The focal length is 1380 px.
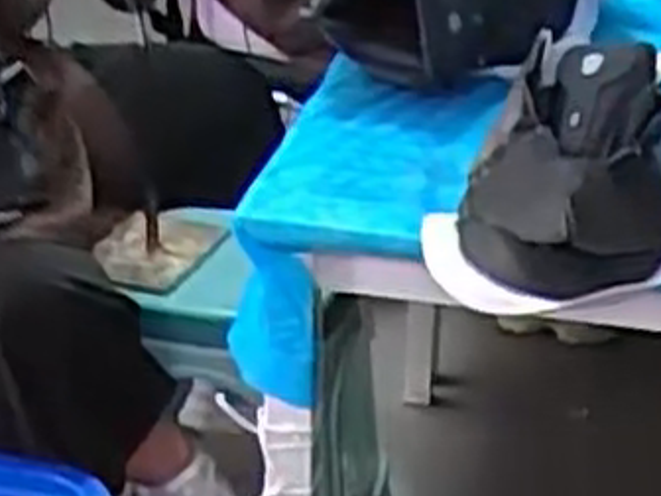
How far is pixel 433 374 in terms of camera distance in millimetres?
2175

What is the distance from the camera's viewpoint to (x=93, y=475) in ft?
4.314

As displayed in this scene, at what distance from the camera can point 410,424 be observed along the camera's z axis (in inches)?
87.85

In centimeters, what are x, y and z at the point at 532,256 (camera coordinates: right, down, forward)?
(14.2, 0.6, 97.5)

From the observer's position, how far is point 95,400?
1.298m

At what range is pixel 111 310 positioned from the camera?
4.338 feet

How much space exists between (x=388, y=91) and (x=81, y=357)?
1.186ft

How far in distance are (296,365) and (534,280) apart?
0.250 meters

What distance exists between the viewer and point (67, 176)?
1.489m

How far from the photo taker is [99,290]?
4.413 feet

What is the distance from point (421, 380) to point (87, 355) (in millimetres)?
970

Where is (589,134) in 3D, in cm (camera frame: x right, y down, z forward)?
(20.7, -9.2, 111.0)

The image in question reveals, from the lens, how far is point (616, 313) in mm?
1035

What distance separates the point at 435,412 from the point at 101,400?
3.272 feet

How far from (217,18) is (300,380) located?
114.9cm

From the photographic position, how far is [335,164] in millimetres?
1164

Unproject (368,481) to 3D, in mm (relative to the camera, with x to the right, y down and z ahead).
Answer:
(50, 309, 1838)
